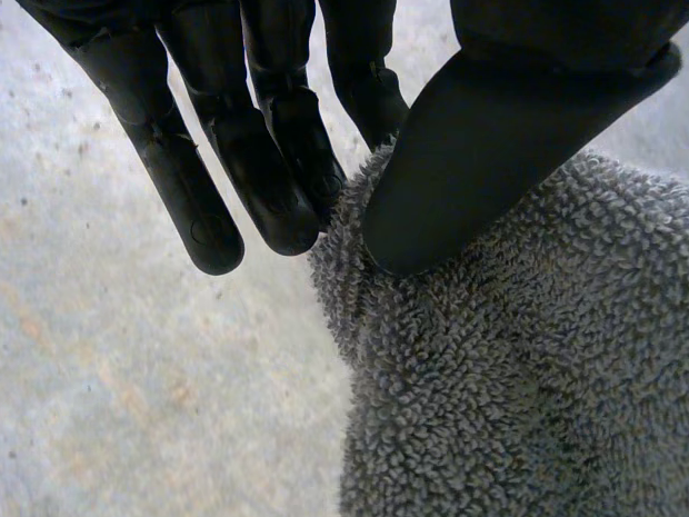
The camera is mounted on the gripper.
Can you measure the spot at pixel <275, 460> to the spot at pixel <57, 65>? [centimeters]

64.3

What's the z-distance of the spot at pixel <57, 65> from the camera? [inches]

24.4

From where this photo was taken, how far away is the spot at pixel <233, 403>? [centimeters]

60.0

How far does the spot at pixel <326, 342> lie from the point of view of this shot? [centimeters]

64.6

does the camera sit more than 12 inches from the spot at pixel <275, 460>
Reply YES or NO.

YES

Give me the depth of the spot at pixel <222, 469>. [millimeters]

581

